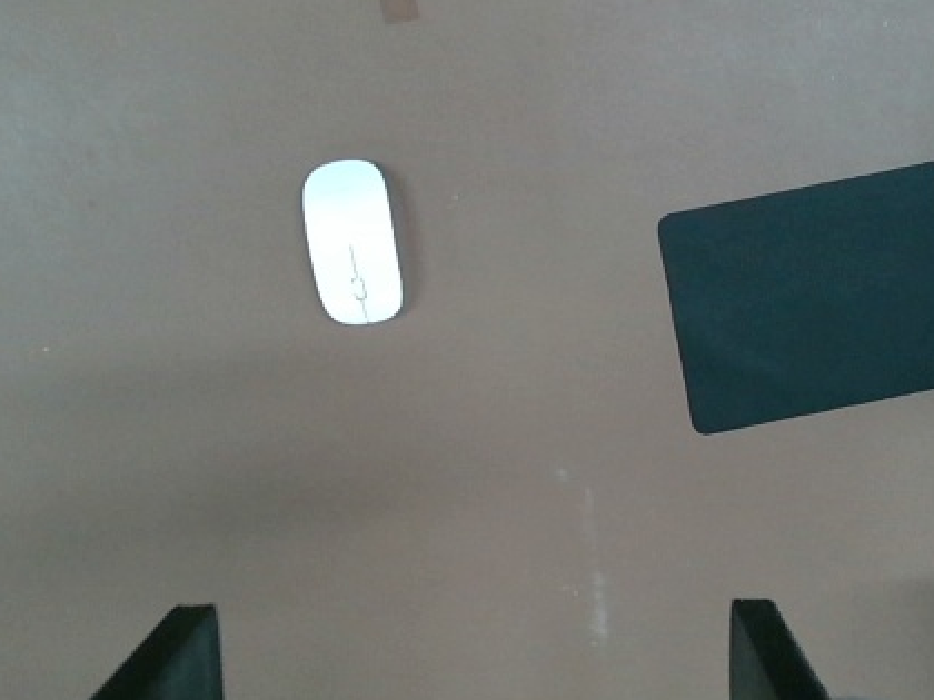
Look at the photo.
How far does the TCP still need to travel forward to reach the level of the white mouse at pixel <345, 192>, in cm? Tell me briefly.
=> Close to 42.2 cm.
How far should you strafe to line up with the white mouse at pixel <345, 192>, in cm? Tell me briefly.
=> About 11.6 cm to the left.
In the wrist cam, what up/down offset separates the end effector's pointing axis from the white mouse at pixel <345, 192>, in cm? Tell me briefly.
=> 9.2 cm up relative to the gripper axis.
